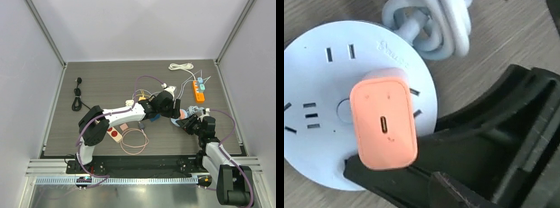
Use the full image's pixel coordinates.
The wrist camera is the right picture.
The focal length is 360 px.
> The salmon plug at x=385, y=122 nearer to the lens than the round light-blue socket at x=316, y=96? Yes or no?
Yes.
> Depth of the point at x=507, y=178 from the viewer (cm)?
18.2 centimetres.
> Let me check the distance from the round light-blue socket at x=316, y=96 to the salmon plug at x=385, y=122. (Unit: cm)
6.3 centimetres.
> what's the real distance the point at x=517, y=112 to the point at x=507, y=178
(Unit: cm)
3.3 centimetres.
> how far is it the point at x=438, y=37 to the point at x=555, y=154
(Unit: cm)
8.4 centimetres.
